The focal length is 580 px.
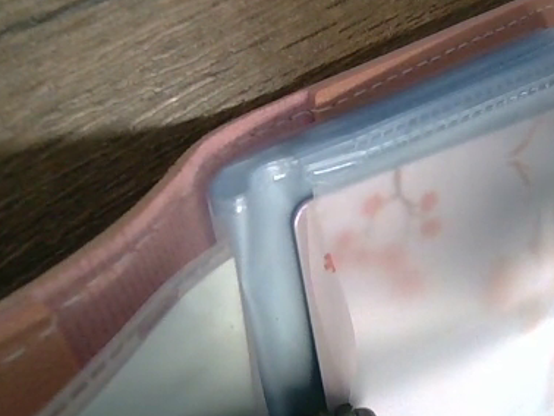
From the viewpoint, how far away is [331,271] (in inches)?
2.97

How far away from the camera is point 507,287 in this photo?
0.095 meters

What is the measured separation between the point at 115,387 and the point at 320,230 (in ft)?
0.098

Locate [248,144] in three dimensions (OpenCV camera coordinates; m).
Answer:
(-0.003, -0.008, 0.070)

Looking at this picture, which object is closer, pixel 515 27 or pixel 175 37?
pixel 175 37

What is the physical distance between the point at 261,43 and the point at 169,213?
0.075 feet

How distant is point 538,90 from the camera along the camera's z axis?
3.22 inches

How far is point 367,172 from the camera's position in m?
0.073

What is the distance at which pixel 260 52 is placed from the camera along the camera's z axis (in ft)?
0.230

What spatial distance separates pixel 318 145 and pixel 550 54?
0.140ft

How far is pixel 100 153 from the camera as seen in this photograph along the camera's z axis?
6.3 centimetres

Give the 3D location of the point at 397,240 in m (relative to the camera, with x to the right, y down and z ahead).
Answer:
(0.017, 0.005, 0.079)

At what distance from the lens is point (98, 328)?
0.063 meters

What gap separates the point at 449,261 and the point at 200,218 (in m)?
0.040

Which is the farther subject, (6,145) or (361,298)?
(361,298)

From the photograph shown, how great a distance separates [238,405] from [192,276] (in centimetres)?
2.0

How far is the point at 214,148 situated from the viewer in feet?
0.223

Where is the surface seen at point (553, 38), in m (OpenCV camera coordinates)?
(0.045, -0.027, 0.090)

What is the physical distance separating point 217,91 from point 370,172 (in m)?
0.021

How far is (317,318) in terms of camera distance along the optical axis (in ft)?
0.251
